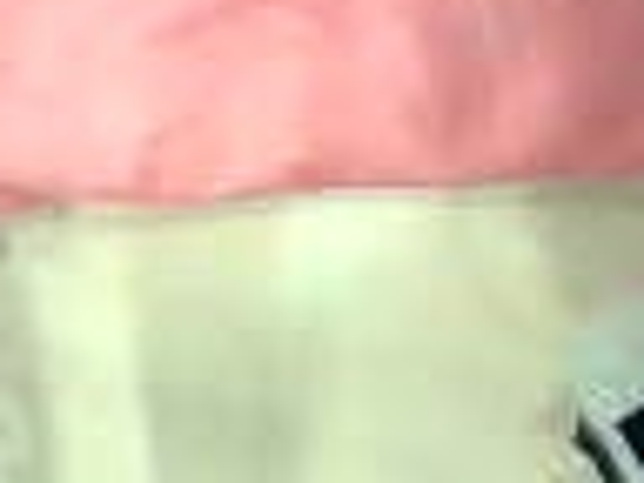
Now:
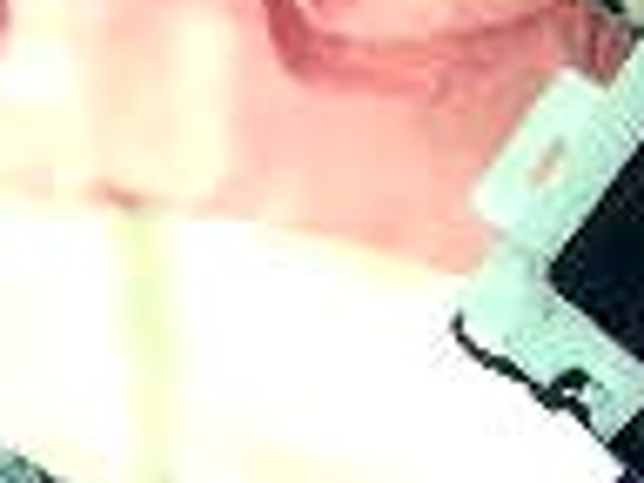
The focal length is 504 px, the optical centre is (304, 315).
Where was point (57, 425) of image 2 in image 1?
out of view
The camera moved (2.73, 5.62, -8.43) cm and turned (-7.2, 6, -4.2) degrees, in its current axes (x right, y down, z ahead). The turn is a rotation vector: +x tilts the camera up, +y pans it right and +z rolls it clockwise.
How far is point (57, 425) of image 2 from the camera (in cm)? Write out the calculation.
In image 1: out of view, so can't triangulate
Depth ≈ 40.0 cm
